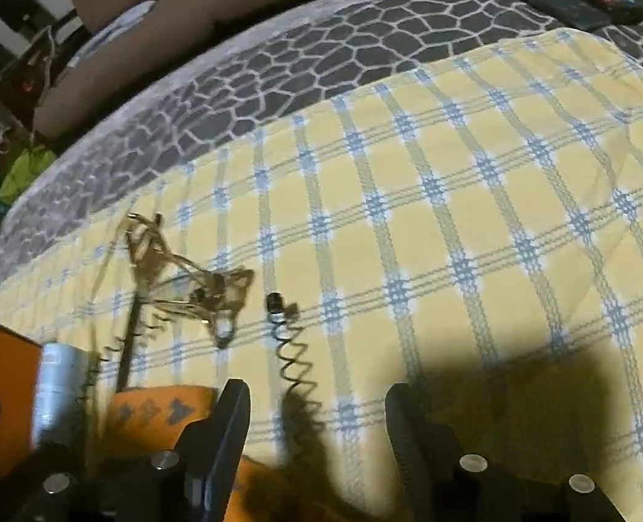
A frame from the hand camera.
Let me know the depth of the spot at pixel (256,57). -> 31.4 cm
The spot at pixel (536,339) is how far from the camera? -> 12.2 cm
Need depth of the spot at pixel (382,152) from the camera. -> 19.4 cm
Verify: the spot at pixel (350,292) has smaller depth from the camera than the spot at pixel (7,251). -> yes
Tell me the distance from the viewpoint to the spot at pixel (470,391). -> 12.4 cm
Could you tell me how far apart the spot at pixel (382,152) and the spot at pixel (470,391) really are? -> 12.8 cm
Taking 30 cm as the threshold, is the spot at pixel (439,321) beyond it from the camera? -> no
